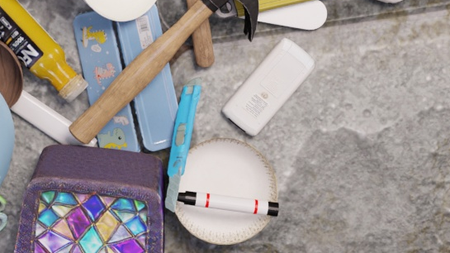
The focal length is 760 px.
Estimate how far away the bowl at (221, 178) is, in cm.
103.7
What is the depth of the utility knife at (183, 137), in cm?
100.7
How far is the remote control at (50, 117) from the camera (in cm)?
106.3
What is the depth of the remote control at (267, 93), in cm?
103.7
